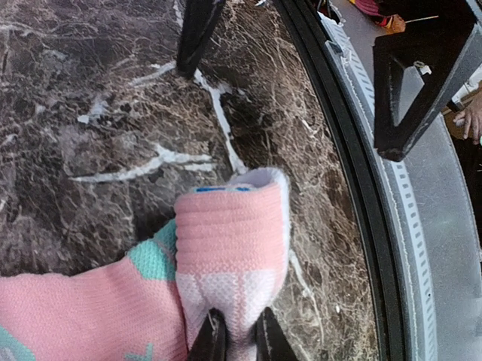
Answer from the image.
If this photo were rotated 90 degrees counterclockwise, would the salmon-pink sock at (233,226) be below or above the pink sock at (117,311)?
above
To slide the salmon-pink sock at (233,226) toward the pink sock at (117,311), which way should I push it, left or right, from the camera's view?
left
